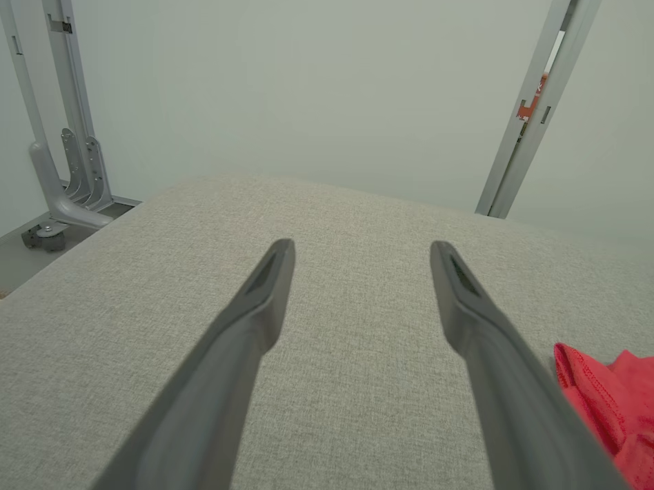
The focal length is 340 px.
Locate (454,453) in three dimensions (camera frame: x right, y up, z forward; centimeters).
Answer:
(7.5, -12.2, 19.3)

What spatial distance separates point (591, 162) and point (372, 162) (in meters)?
0.466

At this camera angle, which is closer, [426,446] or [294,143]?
[426,446]

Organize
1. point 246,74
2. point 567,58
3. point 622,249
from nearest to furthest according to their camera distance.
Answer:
point 622,249 → point 567,58 → point 246,74

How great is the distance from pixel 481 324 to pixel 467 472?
166 millimetres

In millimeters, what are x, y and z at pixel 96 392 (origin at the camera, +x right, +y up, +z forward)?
(-138, -89, 212)

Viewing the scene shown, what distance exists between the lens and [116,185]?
95.5 cm

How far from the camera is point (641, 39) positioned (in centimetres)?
52.9

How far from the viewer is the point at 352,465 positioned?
188mm

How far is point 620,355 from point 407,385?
175 millimetres

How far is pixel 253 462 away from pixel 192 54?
789 millimetres

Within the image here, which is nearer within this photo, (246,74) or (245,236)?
(245,236)

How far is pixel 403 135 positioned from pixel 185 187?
46.3 centimetres

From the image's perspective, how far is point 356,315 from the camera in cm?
27.0

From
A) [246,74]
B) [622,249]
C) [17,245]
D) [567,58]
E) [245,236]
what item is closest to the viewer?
[245,236]

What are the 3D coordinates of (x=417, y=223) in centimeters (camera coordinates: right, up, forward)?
(11.3, 2.7, 41.0)

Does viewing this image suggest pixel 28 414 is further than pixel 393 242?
No

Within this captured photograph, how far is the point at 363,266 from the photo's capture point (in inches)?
12.67

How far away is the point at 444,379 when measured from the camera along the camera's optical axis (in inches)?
9.06

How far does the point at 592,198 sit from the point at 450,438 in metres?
0.747

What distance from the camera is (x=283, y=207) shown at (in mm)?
411

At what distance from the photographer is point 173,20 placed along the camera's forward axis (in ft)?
2.267

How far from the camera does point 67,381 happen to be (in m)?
0.216
